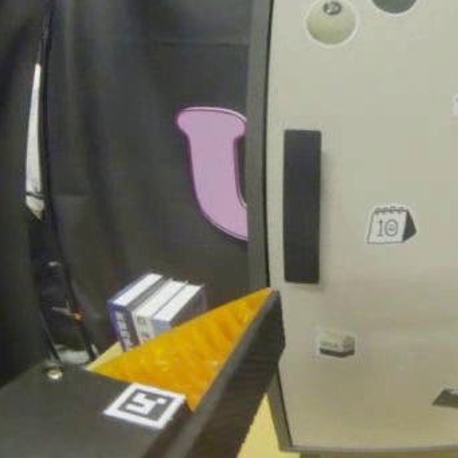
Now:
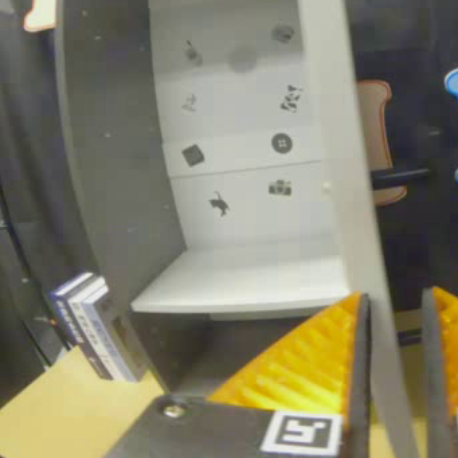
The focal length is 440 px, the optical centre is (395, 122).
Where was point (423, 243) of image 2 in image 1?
out of view
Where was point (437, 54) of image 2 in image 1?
out of view
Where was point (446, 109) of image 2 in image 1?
out of view
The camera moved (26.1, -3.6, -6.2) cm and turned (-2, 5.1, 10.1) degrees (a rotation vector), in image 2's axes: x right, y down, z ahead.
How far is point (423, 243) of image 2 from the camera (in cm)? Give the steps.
Match in image 1: out of view, so can't triangulate
Depth by eye: about 105.8 cm
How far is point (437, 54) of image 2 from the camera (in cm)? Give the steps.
Match in image 1: out of view, so can't triangulate
Depth by eye: about 99.7 cm
